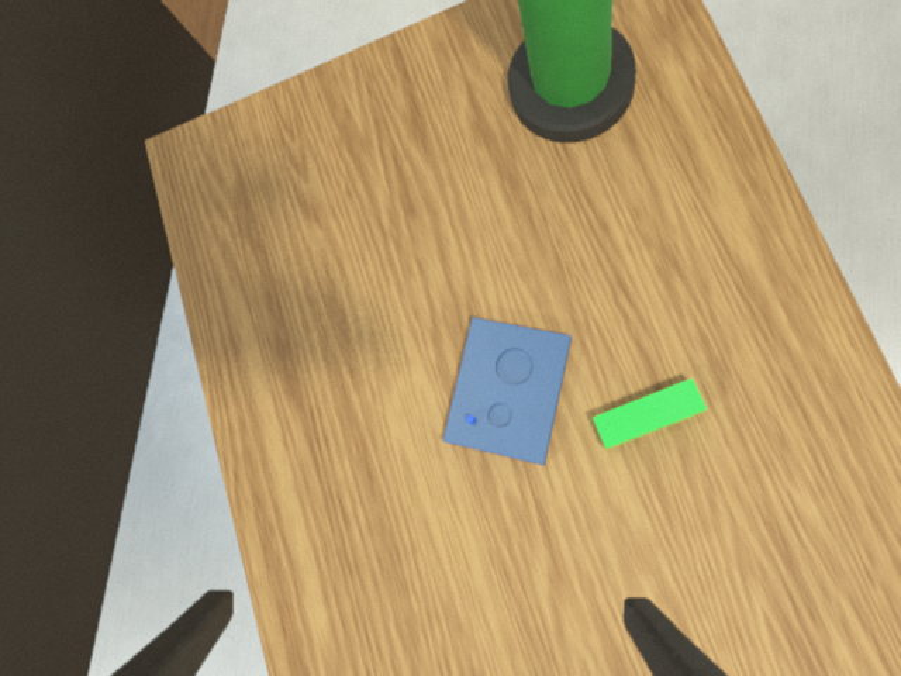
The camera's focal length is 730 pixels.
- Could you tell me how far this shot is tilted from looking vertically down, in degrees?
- Around 17°.
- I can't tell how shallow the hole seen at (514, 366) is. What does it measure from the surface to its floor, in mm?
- Around 4mm.
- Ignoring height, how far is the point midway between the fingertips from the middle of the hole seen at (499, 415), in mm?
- Around 82mm.
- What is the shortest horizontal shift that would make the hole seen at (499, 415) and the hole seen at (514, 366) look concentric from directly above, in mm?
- Around 34mm.
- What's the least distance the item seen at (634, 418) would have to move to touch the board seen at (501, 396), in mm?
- Around 25mm.
